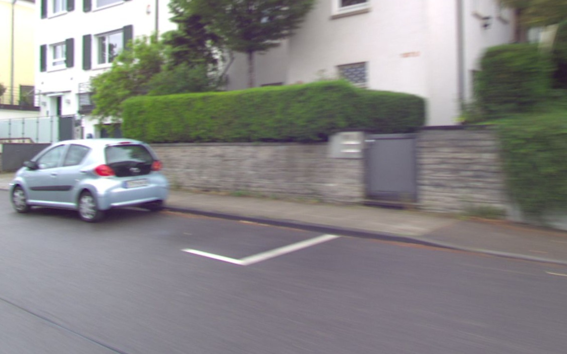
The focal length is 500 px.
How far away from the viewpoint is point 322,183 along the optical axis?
10.0 meters

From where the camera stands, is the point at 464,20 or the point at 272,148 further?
the point at 464,20

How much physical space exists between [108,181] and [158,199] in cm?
111

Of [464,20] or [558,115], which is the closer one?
[558,115]

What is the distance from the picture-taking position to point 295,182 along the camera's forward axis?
10514mm

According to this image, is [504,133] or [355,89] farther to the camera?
[355,89]

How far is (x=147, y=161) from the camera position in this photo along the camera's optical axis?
9883mm

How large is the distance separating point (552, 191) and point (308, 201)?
4526 mm

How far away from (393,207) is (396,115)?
2.65 m

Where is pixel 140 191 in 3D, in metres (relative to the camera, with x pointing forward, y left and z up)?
(9.37, 2.62, -0.25)

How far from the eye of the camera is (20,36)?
34528 mm

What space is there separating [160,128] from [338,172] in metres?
5.58

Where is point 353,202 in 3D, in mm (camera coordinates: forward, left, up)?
(9569, -1329, -473)

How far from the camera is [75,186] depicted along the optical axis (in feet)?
29.5

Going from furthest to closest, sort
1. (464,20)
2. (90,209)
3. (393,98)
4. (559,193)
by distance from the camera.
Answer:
(464,20) > (393,98) > (90,209) > (559,193)

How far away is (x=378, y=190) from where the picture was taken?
9.37m

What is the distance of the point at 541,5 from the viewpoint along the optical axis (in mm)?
7561

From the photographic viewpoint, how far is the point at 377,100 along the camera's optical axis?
1041 centimetres

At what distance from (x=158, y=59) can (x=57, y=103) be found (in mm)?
13372

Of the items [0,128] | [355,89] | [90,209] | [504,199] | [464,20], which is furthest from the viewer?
[0,128]

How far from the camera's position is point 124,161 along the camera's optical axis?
10.5 meters

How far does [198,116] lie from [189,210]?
3287 millimetres

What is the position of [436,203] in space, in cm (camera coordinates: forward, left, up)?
(855, -258, -43)
